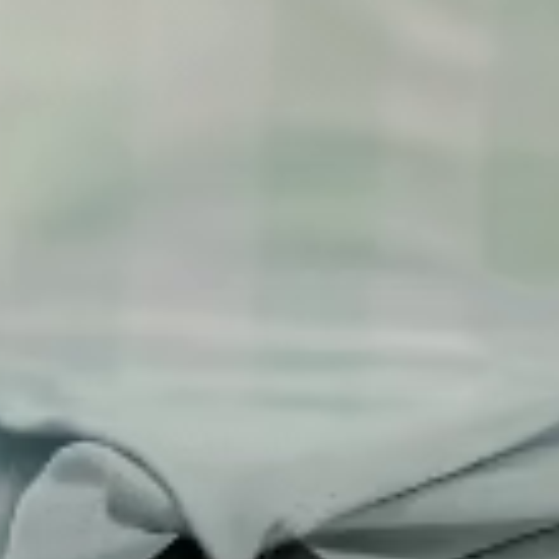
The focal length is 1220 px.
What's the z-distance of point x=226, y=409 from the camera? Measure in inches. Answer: Depth: 13.4 in.
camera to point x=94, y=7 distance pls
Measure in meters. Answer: 0.326 m or so.
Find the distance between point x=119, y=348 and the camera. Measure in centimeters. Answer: Close to 32.5 cm.
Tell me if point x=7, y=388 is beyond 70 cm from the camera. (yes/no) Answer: No
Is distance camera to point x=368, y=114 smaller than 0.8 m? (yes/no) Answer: Yes
